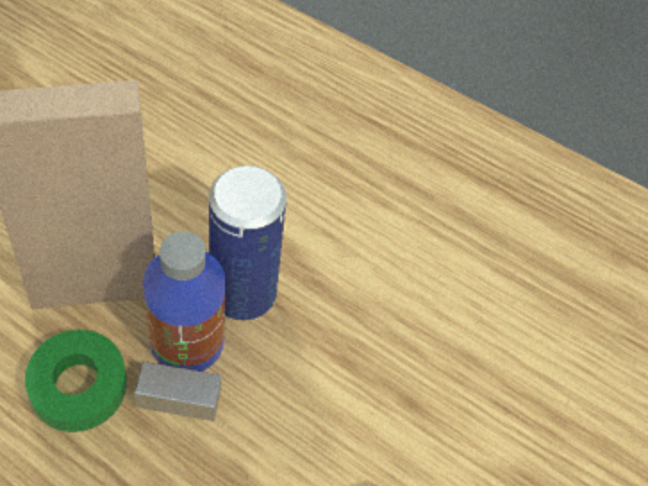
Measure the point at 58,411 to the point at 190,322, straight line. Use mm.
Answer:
117 millimetres
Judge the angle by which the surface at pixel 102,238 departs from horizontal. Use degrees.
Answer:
90 degrees
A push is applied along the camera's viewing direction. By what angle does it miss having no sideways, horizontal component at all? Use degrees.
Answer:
34 degrees
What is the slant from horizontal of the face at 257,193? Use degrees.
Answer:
0 degrees
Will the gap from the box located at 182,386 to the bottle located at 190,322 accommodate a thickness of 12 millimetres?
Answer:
no
